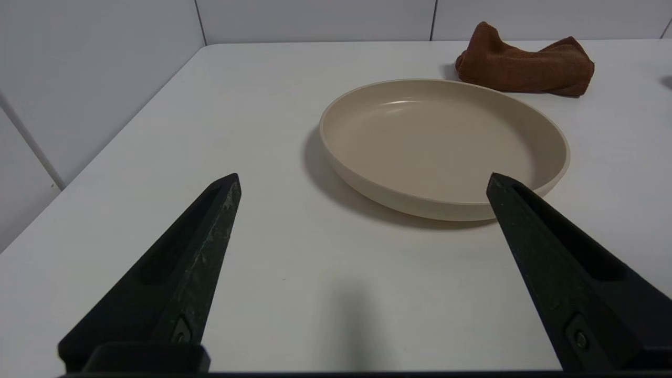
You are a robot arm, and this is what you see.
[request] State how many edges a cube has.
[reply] 12 edges
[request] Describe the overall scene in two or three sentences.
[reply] A shallow beige oval dish sits on a white surface, with a crumpled brown cloth behind it. Two black gripper fingers reach in from the left and right edges of the view. Pale panels line the back and left side of the work area.
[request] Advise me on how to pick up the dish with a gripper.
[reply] Pinch it gently by the rim and keep it level as you lift.
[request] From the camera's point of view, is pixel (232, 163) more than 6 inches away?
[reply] Yes
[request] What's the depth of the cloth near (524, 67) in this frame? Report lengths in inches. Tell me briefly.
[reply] It's about 15.8 inches away.
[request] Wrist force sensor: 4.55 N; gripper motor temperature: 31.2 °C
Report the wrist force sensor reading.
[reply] 4.55 N
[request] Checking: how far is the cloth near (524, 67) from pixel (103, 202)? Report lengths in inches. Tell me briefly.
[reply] That's roughly 18.4 inches.
